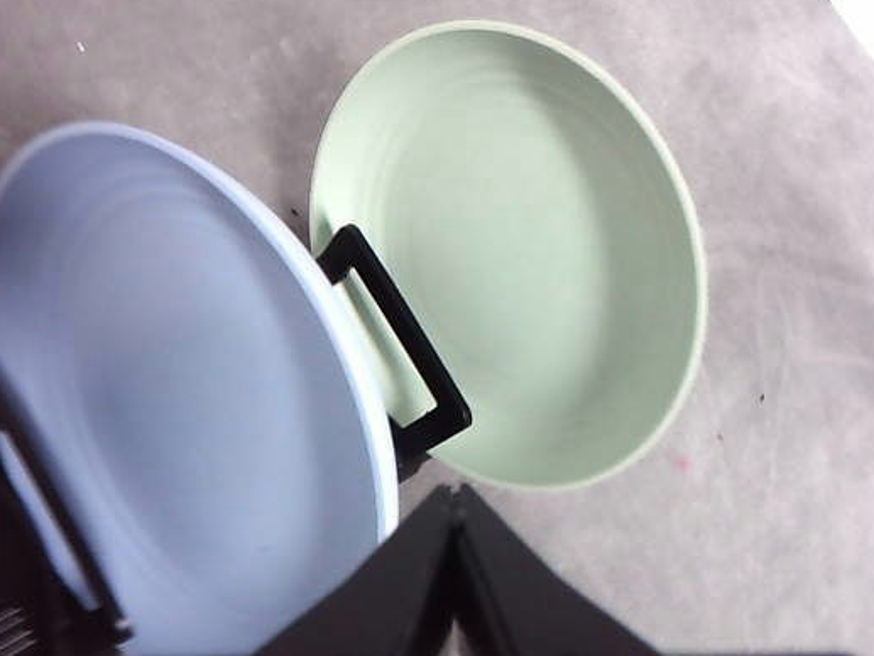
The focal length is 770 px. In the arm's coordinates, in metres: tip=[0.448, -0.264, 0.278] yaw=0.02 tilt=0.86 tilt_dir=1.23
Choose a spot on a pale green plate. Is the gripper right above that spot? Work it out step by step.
Pale green plate: at (516, 252)
Going straight down, the gripper lands at: (236, 648)
Offset right in the image: about 0.085 m
Offset up in the image: about 0.154 m
Image right, in the arm's axes = (cos(yaw), sin(yaw)) = (cos(0.02), sin(0.02)) = (1.000, 0.020)
Image up, in the arm's axes = (-sin(yaw), cos(yaw)) = (-0.020, 1.000)
Move = offset right * image right + offset up * image up = 0.085 * (1.000, 0.020) + 0.154 * (-0.020, 1.000) = (0.082, 0.156) m
Goal = tip + move = (0.448, -0.264) + (0.082, 0.156) = (0.530, -0.108) m
Distance to move = sqrt(0.082^2 + 0.156^2) = 0.176 m
Lined up (within 0.02 m)? 0.176 >= 0.02, so no
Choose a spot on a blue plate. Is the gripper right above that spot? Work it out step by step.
Blue plate: at (171, 403)
Going straight down, the gripper lands at: (236, 648)
Offset right in the image: about -0.044 m
Offset up in the image: about 0.076 m
Image right, in the arm's axes = (cos(yaw), sin(yaw)) = (cos(0.02), sin(0.02)) = (1.000, 0.020)
Image up, in the arm's axes = (-sin(yaw), cos(yaw)) = (-0.020, 1.000)
Move = offset right * image right + offset up * image up = -0.044 * (1.000, 0.020) + 0.076 * (-0.020, 1.000) = (-0.046, 0.075) m
Goal = tip + move = (0.448, -0.264) + (-0.046, 0.075) = (0.402, -0.189) m
Distance to move = sqrt((-0.046)^2 + 0.075^2) = 0.088 m
Lined up (within 0.02 m)? 0.088 >= 0.02, so no
